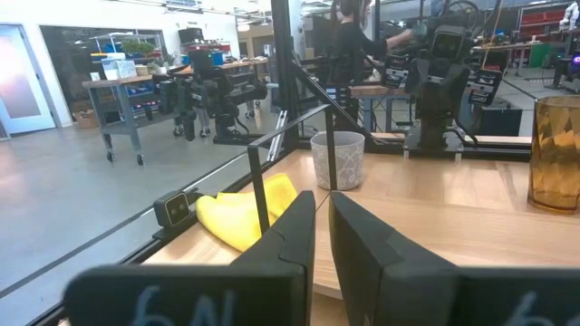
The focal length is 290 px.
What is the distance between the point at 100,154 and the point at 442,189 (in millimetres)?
4364

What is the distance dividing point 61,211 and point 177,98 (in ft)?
5.387

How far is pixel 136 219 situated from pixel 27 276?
0.685m

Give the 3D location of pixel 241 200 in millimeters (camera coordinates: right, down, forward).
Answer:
(-82, 63, 498)

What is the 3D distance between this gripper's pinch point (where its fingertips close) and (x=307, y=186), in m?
0.490

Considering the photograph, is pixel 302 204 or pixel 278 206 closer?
pixel 302 204

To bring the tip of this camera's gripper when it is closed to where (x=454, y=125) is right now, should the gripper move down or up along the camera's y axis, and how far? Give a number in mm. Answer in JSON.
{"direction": "up", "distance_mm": 103}

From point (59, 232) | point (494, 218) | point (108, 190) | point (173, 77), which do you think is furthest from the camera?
point (173, 77)

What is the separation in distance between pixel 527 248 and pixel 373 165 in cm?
37.7

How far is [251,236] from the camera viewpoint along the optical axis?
0.410 meters

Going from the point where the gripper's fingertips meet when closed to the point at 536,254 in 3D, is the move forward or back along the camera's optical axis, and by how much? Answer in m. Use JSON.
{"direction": "forward", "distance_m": 0.187}

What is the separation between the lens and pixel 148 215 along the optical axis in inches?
90.56

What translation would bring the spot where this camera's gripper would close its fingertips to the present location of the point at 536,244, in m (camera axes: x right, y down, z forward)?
(0.250, 0.067, 0.200)

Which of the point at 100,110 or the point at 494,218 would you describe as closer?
the point at 494,218

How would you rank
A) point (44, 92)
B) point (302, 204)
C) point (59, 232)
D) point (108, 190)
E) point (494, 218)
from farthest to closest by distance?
point (44, 92), point (108, 190), point (59, 232), point (494, 218), point (302, 204)

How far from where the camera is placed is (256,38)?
4400 millimetres

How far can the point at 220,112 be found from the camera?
3417 mm

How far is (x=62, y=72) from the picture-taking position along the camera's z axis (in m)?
4.323

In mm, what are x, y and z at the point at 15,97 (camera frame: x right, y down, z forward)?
(-4000, -960, 4250)

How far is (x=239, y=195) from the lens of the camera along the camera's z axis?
51.9 cm

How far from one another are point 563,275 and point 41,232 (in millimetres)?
2907

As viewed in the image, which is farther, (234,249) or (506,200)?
(506,200)

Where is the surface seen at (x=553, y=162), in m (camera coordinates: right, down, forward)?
(0.368, -0.001, 0.407)

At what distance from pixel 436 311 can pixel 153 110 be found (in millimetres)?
4038

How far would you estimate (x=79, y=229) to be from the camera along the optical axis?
7.080 ft

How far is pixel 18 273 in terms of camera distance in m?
1.750

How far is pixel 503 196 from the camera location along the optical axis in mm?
489
